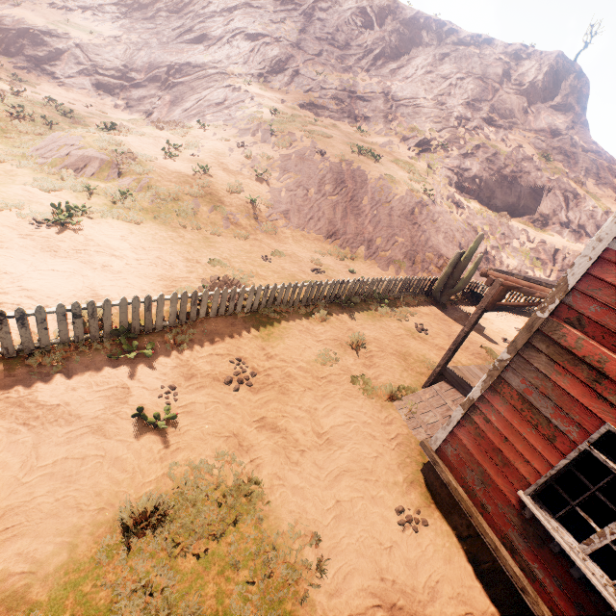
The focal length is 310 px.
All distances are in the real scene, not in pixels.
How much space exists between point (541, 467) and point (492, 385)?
3.71ft

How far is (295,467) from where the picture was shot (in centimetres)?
543

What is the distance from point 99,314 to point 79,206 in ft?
21.8

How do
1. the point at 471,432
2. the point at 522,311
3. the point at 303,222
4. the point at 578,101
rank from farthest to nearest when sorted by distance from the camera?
the point at 578,101
the point at 522,311
the point at 303,222
the point at 471,432

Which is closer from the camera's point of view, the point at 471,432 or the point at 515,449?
the point at 515,449

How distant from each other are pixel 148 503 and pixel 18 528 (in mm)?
1391

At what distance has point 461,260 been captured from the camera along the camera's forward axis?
42.2ft

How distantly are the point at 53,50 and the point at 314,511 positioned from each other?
4152 cm

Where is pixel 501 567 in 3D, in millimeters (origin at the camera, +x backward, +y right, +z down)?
(-4449, 2802, 3747)

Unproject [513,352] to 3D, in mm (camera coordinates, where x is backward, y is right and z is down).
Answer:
(-4367, 2914, 635)

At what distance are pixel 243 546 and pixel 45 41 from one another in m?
42.1

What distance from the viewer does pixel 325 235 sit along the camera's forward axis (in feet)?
52.4

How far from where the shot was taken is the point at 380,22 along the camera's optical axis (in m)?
37.2

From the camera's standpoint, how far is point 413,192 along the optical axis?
18.3 meters

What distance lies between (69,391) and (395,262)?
13634 mm

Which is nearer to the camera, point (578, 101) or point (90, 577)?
point (90, 577)

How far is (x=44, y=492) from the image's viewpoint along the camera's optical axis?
402 centimetres

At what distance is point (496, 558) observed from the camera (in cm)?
452

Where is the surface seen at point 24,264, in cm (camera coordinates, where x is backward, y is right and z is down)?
(-730, -672, -104)

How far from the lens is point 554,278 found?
20.0 metres

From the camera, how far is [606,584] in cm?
338

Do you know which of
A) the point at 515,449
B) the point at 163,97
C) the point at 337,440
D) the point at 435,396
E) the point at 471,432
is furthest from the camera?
the point at 163,97

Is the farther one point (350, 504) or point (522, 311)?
point (522, 311)
